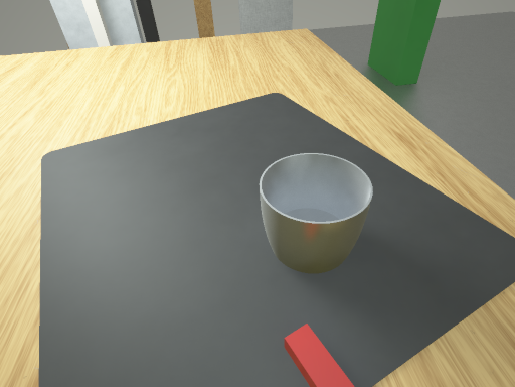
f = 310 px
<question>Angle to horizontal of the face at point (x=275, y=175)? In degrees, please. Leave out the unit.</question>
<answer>89</answer>
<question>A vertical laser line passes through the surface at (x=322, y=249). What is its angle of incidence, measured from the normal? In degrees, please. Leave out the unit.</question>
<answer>85</answer>
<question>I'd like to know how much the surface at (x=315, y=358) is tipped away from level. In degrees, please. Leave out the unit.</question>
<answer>0</answer>
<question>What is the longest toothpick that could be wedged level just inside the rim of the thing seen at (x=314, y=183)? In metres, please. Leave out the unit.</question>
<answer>0.09</answer>
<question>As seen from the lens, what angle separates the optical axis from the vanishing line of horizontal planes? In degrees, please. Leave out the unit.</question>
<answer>40</answer>
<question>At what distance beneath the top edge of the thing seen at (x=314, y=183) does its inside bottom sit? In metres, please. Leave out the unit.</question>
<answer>0.06</answer>
